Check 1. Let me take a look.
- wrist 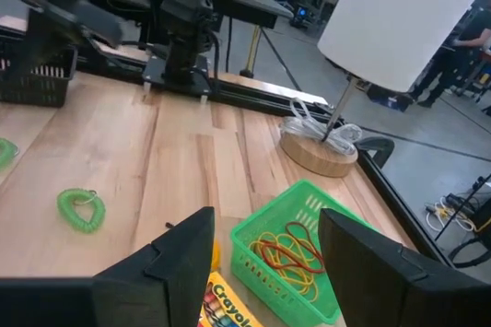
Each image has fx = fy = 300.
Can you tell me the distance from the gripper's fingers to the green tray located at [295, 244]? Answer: 0.264 meters
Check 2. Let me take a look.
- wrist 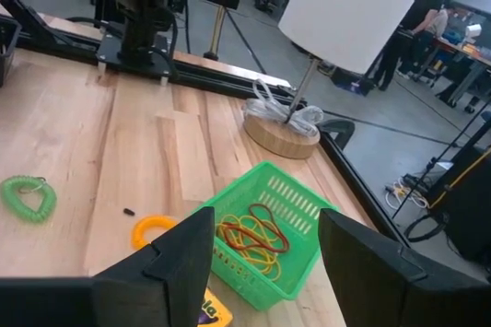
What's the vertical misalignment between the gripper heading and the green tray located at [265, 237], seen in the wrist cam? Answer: 0.142 meters down
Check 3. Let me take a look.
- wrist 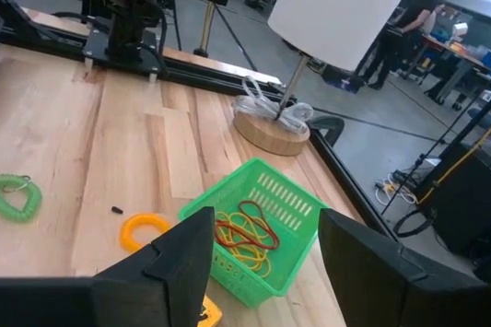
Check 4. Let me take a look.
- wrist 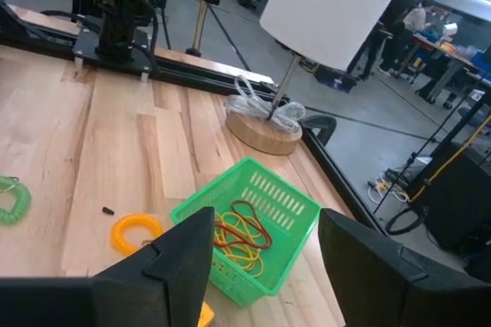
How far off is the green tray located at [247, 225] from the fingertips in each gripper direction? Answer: 0.009 meters left, 0.136 meters down and 0.217 meters forward
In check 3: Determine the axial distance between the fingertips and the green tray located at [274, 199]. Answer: 0.244 meters
